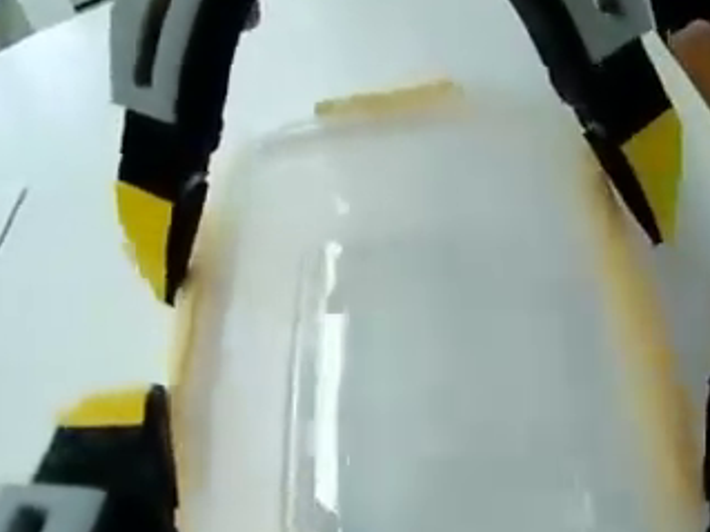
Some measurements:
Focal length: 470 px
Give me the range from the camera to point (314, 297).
232 millimeters
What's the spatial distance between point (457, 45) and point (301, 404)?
273 millimeters
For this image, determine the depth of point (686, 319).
172 millimeters
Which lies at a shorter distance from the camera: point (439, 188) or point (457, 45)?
Point (439, 188)
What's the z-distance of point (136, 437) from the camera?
85 millimeters
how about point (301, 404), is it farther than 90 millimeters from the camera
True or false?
True
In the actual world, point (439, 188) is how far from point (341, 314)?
88 millimeters
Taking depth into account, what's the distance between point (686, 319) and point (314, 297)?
176 millimeters
